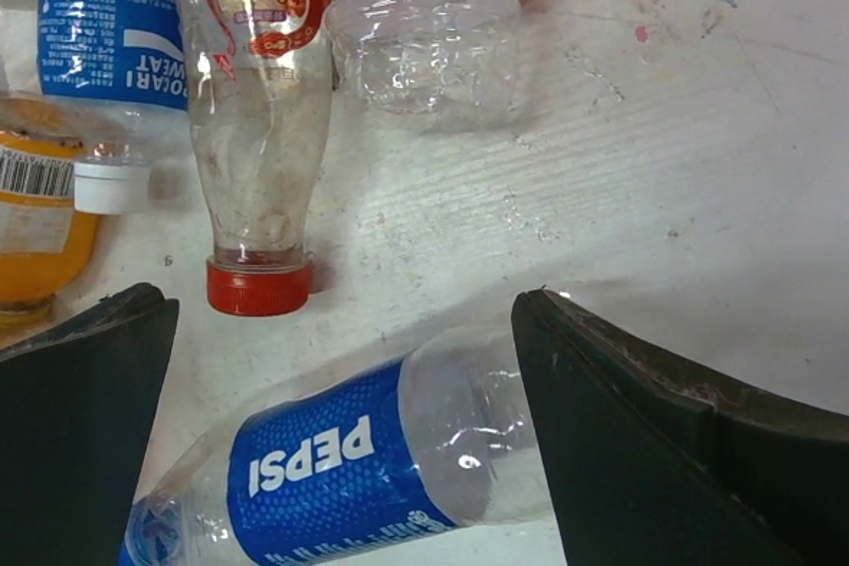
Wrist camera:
To be in line with the blue Pepsi label at column 337, row 465, the fingertips should slide 0.2 cm to the left.
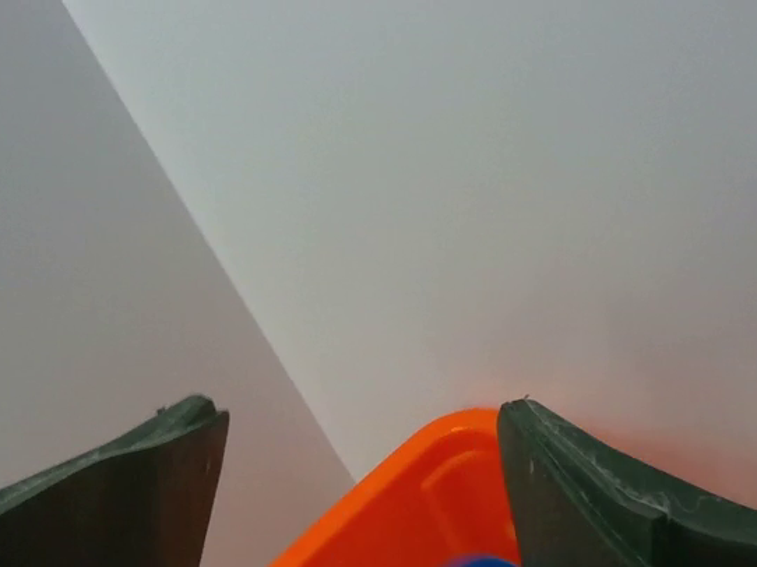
To be in line with the bin at column 370, row 538, the fingertips should slide 0.3 cm to the right.
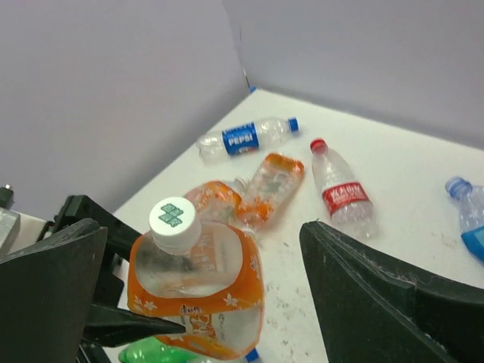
To be in line with the cap at column 174, row 216, the fingertips should slide 1.6 cm to the left.
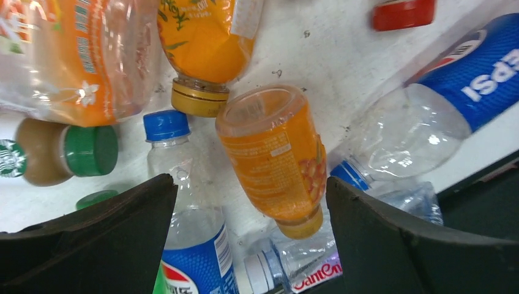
To be in line with the small orange-filled plastic bottle, the fingertips should slide 1.5 cm to the right.
